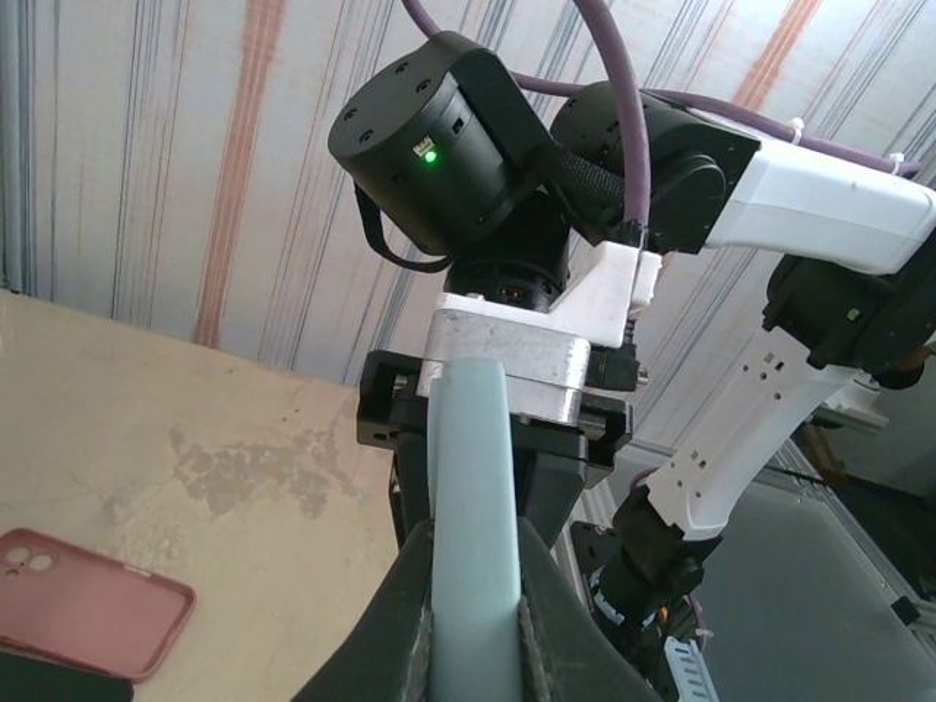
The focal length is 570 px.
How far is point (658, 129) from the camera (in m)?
0.229
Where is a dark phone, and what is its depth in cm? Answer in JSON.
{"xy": [27, 679], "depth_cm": 35.7}
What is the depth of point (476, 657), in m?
0.066
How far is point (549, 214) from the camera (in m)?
0.257
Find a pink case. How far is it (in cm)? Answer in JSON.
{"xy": [89, 610], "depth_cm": 40.9}
